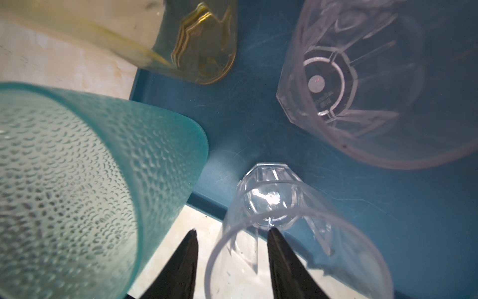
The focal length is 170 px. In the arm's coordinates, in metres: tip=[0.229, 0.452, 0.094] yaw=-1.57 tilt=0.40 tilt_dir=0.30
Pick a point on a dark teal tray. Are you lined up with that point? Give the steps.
Dark teal tray: pixel (414, 210)
Where the gripper would land: (239, 191)
Gap right in the image ≈ 0.160 m
Gap up in the image ≈ -0.014 m
Image right, in the arm's axes = (cos(yaw), sin(yaw)) = (cos(-1.57), sin(-1.57)) = (0.001, -1.000)
Image up, in the arm's axes = (-sin(yaw), cos(yaw)) = (1.000, 0.001)
Move = gap right × image right + gap up × image up = 0.160 × (0.001, -1.000) + (-0.014) × (1.000, 0.001) = (-0.014, -0.160) m
Goal = tip + move = (0.229, 0.452) + (-0.014, -0.160) = (0.215, 0.292) m
Distance to move = √((-0.014)² + (-0.160)²) = 0.161 m
Lined up (within 0.02 m)? 0.161 ≥ 0.02, so no
